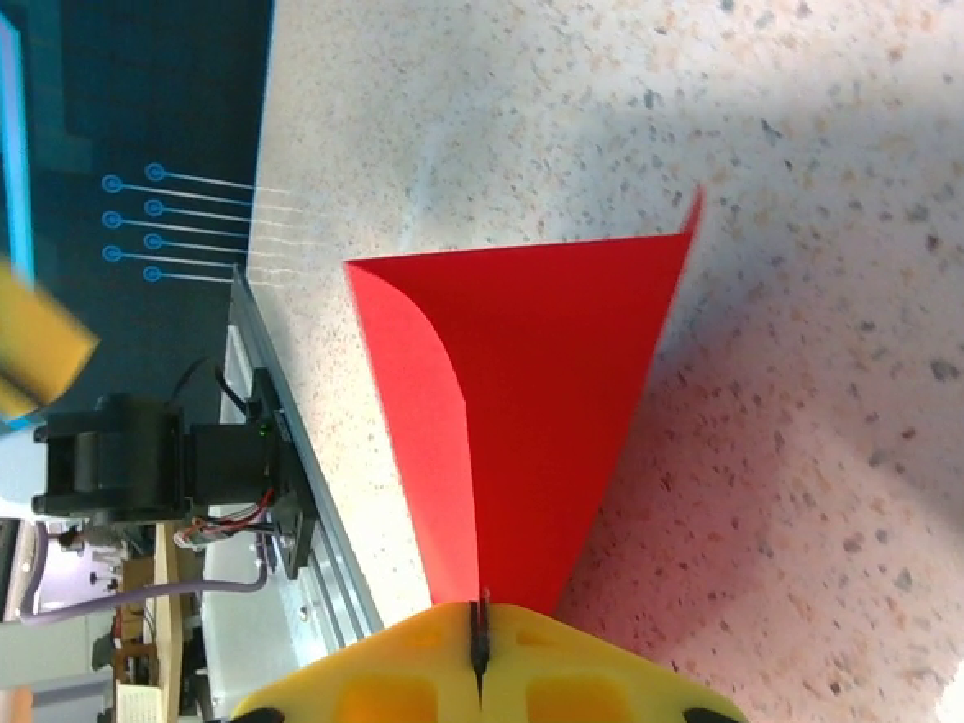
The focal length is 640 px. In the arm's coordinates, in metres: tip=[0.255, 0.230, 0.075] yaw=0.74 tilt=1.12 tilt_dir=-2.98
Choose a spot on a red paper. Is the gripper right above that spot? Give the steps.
Red paper: at (512, 353)
Going straight down, the gripper lands at: (787, 577)
Gap right in the image: about -0.020 m
Gap up in the image: about 0.045 m
Image right, in the arm's axes = (cos(yaw), sin(yaw)) = (cos(0.74), sin(0.74)) = (0.738, 0.674)
Image up, in the arm's axes = (-sin(yaw), cos(yaw)) = (-0.674, 0.738)
Move = gap right * image right + gap up * image up = -0.020 * (0.738, 0.674) + 0.045 * (-0.674, 0.738) = (-0.045, 0.020) m
New position = tip + move = (0.255, 0.230) + (-0.045, 0.020) = (0.210, 0.250) m
Length of the move = sqrt((-0.045)^2 + 0.020^2) = 0.049 m
Lined up (within 0.02 m)? 0.049 >= 0.02, so no
